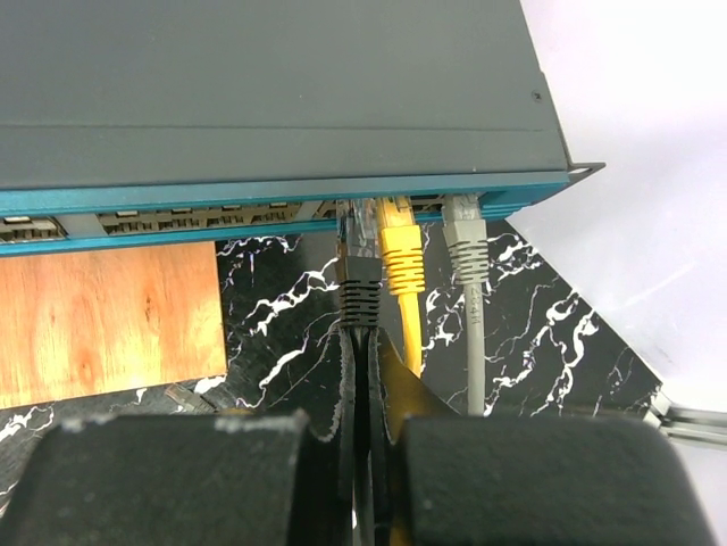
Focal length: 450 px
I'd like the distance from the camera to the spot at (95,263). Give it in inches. 14.7
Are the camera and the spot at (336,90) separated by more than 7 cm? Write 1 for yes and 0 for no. 1
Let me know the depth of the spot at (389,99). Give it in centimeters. 14.2
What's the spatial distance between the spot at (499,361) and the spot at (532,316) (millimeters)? 66
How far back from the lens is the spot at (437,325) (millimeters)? 461
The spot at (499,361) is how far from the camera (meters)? 0.472
